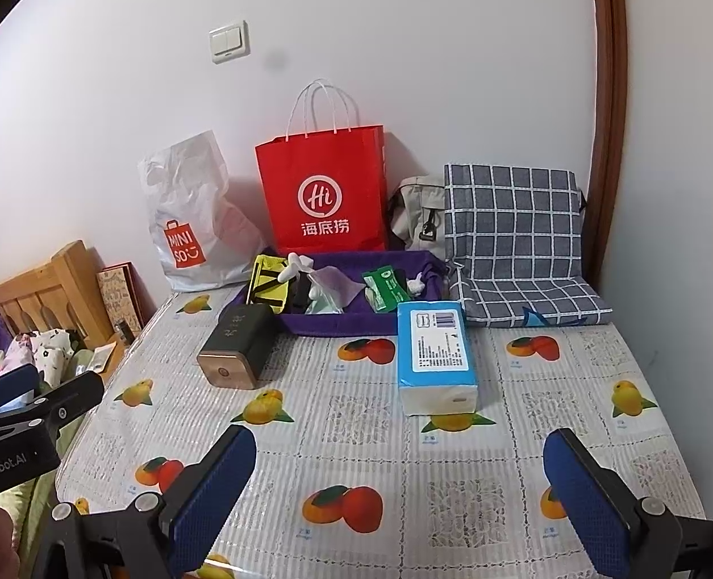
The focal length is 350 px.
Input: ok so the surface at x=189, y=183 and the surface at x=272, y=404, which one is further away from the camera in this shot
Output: The surface at x=189, y=183.
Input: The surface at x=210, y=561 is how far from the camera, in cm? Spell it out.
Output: Twenty-six centimetres.
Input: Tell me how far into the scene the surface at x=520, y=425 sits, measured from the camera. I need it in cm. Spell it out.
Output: Thirty-five centimetres.
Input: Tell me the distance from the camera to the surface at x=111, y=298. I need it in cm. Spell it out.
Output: Ninety-four centimetres.
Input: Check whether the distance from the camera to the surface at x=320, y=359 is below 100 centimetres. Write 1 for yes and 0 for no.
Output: 1
